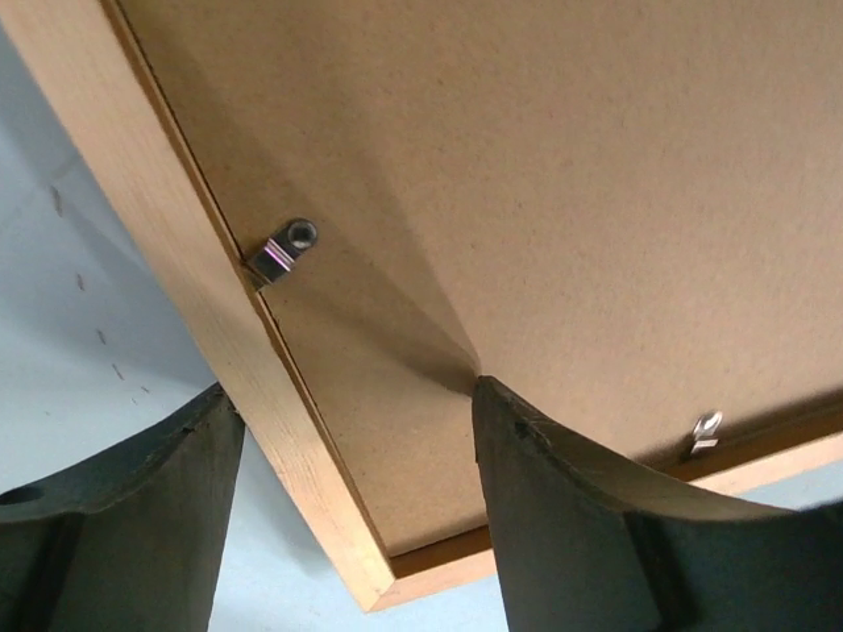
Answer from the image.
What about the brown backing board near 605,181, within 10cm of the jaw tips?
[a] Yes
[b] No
[a]

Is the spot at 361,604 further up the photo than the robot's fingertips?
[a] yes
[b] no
[b]

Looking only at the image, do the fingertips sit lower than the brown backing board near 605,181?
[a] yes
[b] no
[a]

